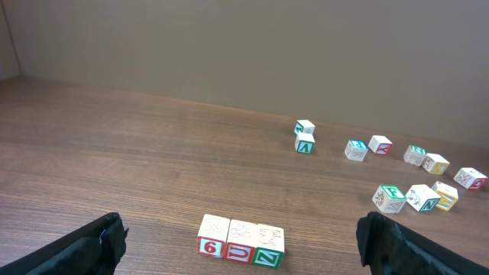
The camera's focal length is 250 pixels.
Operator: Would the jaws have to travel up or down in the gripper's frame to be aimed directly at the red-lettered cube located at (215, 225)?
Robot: In gripper coordinates, the vertical direction toward the red-lettered cube located at (215, 225) is down.
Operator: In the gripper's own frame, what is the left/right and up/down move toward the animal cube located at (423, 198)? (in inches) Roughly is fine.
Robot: The alignment correction needed for the animal cube located at (423, 198) in the tool frame is 11 in right and 7 in down.
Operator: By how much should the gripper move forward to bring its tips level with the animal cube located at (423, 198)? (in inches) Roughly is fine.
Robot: Around 9 in to go.
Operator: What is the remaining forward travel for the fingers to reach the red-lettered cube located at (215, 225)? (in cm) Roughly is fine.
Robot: The red-lettered cube located at (215, 225) is 13 cm ahead.
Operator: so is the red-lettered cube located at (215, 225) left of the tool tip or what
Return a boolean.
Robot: true
